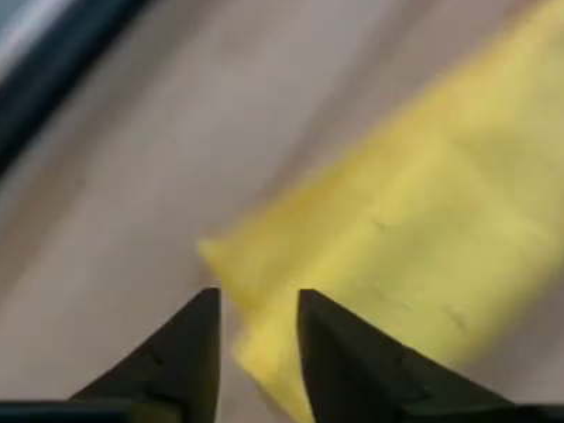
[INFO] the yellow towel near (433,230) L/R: right
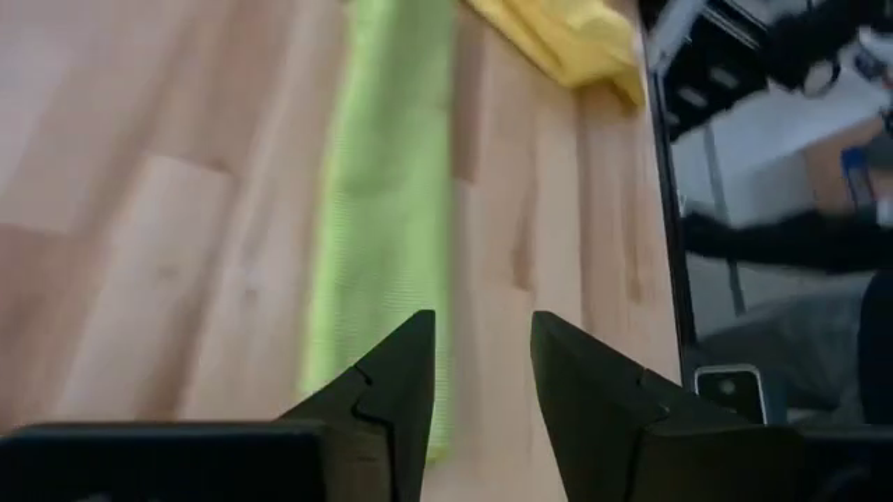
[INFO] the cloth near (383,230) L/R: left
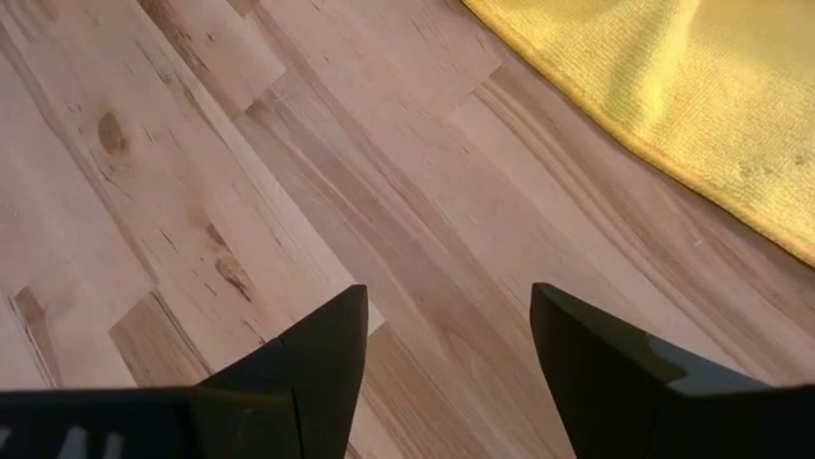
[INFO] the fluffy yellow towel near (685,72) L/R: right
